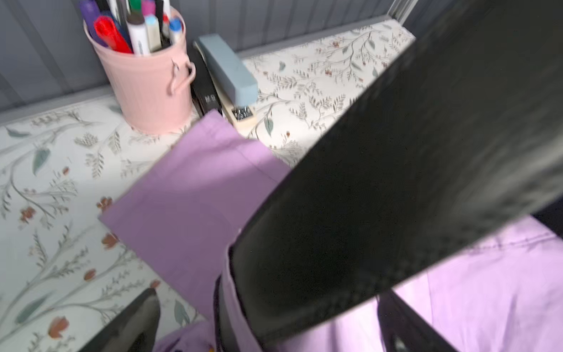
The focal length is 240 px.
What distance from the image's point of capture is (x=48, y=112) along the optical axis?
0.929 ft

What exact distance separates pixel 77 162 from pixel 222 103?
189mm

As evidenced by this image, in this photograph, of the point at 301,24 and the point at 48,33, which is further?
the point at 301,24

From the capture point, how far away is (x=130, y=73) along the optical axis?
22.5cm

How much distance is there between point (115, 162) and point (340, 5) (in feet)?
1.75

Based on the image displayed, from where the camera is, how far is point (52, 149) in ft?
0.87

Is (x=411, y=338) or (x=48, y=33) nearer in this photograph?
(x=411, y=338)

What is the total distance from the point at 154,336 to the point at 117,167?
24.5 cm

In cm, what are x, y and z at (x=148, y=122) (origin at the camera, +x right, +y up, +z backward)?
(-16.4, 6.2, -28.4)

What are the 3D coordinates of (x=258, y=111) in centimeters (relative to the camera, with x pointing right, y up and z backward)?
(-3.6, 9.5, -36.8)

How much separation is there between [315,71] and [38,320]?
18.76 inches

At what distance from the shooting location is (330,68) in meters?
0.46

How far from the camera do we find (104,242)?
239 millimetres

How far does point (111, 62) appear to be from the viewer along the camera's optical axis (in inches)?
8.51

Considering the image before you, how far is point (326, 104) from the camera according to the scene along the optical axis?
41.2 cm

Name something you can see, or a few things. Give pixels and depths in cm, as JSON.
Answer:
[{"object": "lilac cloth", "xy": [193, 203], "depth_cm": 27.6}]

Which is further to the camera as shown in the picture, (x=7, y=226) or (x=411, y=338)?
(x=7, y=226)

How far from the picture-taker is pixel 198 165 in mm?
299
